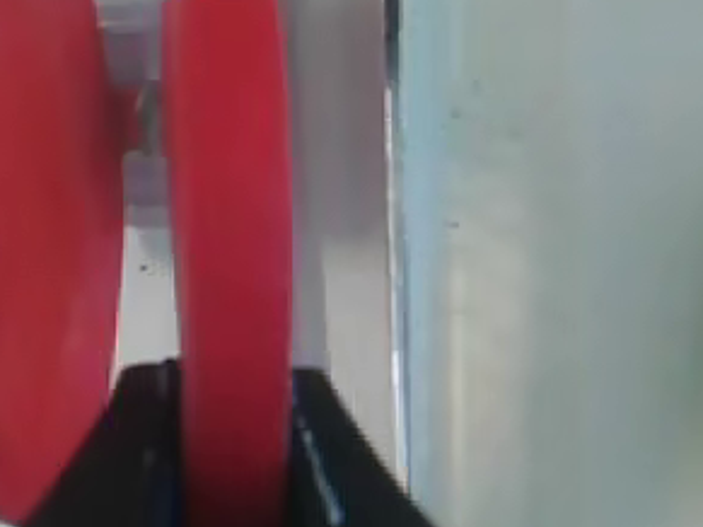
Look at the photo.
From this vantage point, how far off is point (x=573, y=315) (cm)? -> 21.4
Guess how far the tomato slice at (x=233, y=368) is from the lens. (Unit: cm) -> 9.4
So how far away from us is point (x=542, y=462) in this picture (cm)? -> 22.9
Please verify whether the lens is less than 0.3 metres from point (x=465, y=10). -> Yes.
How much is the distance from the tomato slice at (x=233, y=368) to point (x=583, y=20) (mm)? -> 114
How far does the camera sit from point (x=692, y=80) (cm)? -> 19.2
